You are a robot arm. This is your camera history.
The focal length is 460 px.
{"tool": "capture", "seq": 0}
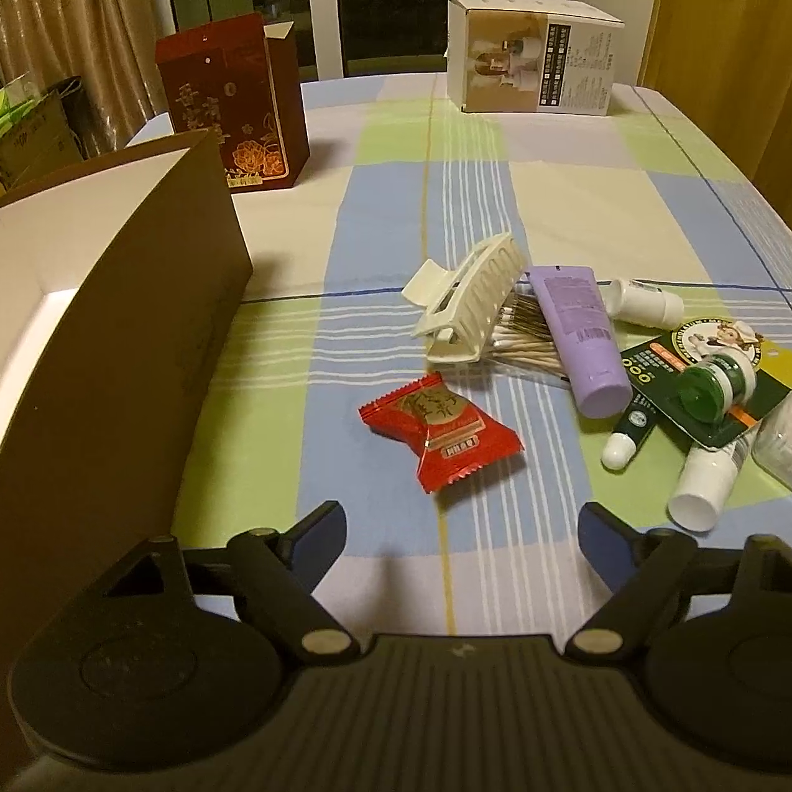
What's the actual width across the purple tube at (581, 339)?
Roughly 3.2 cm

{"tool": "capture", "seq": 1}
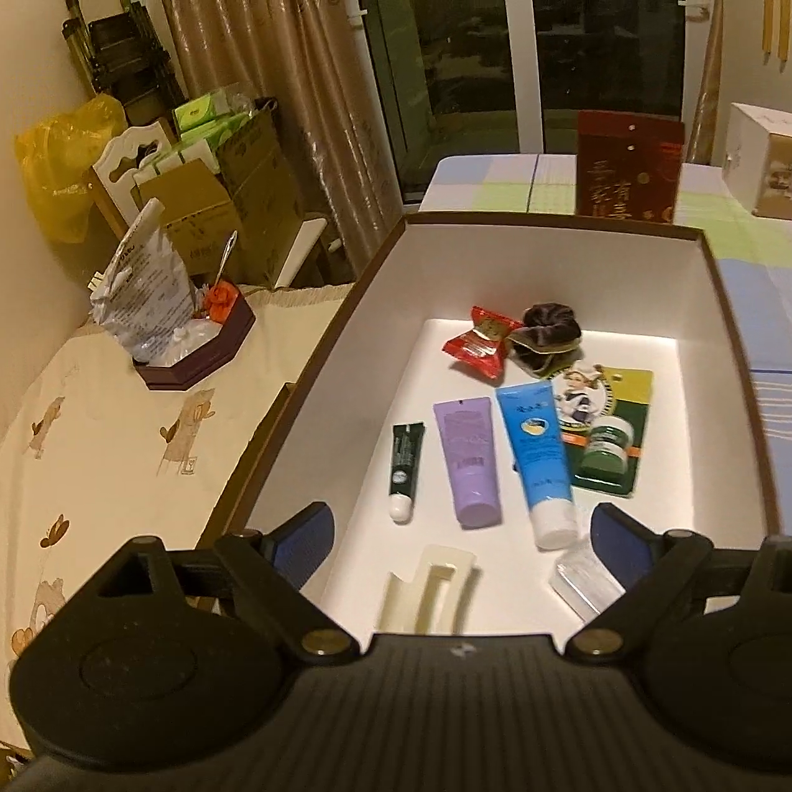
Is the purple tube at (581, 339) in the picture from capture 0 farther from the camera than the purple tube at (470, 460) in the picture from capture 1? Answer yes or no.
No

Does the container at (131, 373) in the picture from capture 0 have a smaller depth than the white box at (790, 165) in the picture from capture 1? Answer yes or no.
Yes

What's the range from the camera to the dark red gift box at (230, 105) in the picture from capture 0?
Roughly 29.3 cm

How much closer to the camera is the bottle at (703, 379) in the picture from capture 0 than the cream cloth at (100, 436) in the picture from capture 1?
58.5 cm

